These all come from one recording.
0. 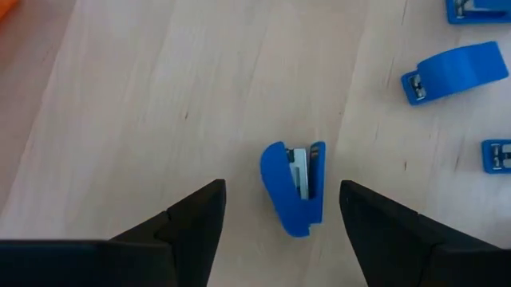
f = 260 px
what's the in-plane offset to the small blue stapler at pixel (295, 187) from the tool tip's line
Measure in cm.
right: 0.5, then up: 0.4
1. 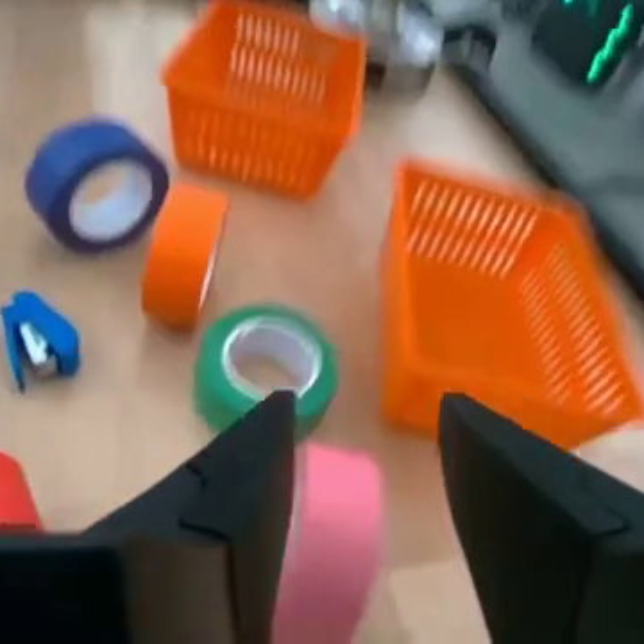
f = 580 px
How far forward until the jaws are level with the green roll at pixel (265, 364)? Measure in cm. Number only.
15.6
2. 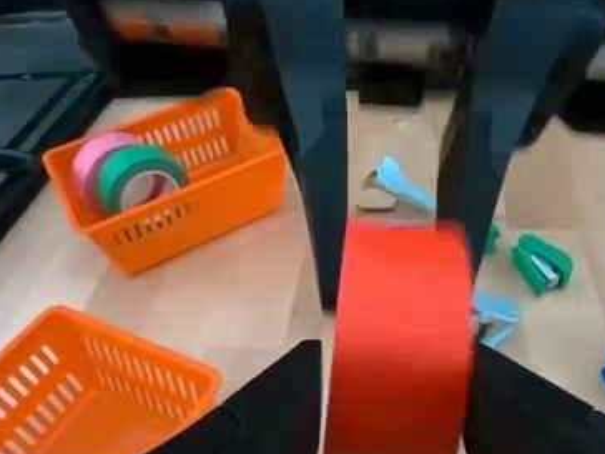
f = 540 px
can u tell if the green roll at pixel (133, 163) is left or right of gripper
left
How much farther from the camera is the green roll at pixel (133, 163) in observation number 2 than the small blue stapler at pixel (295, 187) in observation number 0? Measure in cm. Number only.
26.2
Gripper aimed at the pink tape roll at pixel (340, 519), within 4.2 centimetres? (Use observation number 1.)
No
